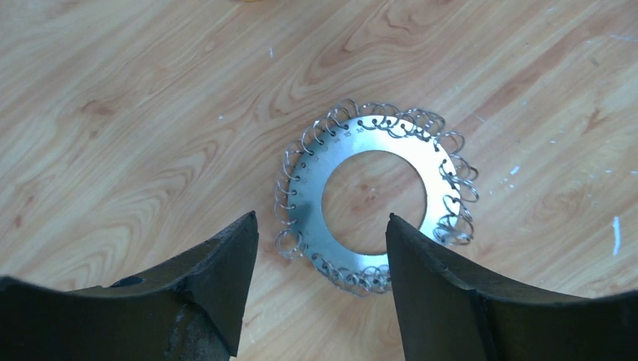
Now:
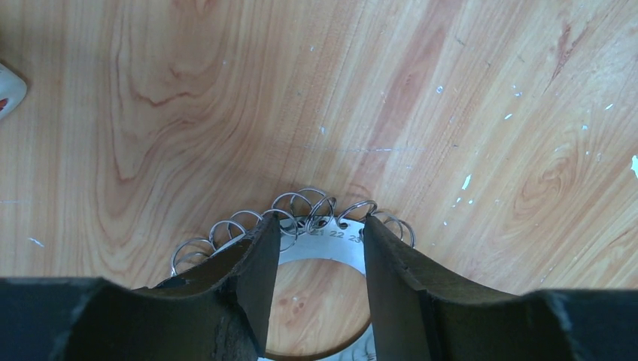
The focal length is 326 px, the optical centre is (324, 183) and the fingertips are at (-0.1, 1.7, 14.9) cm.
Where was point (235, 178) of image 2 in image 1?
[398, 84]
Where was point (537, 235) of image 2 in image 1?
[541, 243]
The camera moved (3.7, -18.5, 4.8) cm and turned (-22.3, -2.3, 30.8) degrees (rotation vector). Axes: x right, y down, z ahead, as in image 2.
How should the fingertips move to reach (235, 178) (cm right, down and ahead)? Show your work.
Match in image 1: (398, 84)
Lens distortion: small
With the camera's turn undone = (398, 84) rotated by (22.3, 2.3, -30.8) degrees = (315, -116)
Disparity in y = -116 - 178 = -294 px
Pixels from centre = -116 - 183 = -299 px
Depth = (focal length * move down - pixels from centre * move ahead) / disparity = (326 * (-18.5) - (-299) * 4.8) / (-294) = (-6031 - (-1435.2)) / (-294) = -4595.8 / (-294) = 15.6 cm
Right of the camera = (x - centre x) * depth / focal length = (235 - 324) * 15.6 / 326 = -4.3 cm
Down from the camera = (y - centre y) * depth / focal length = (178 - 183) * 15.6 / 326 = -0.2 cm
Offset = (right, down, depth) - fingertips = (-4.3, -0.2, 15.6) - (-0.1, 1.7, 14.9) = (-4.2, -1.9, 0.7) cm
If I closed now, would that point be between the fingertips? no
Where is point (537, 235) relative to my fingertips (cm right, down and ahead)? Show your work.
Match in image 1: (541, 243)
Lens distortion: small
With the camera's turn undone = (541, 243) rotated by (22.3, 2.3, -30.8) degrees = (542, -18)
Disparity in y = -18 - 235 = -253 px
Pixels from centre = -18 - 183 = -201 px
Depth = (focal length * move down - pixels from centre * move ahead) / disparity = (326 * (-18.5) - (-201) * 4.8) / (-253) = (-6031 - (-964.8)) / (-253) = -5066.2 / (-253) = 20.0 cm
Right of the camera ≈ 13.2 cm
Down from the camera ≈ 3.3 cm
Offset = (right, down, depth) - fingertips = (13.2, 3.3, 20.0) - (-0.1, 1.7, 14.9) = (13.3, 1.6, 5.1) cm
If I closed now, would that point be between the fingertips? no
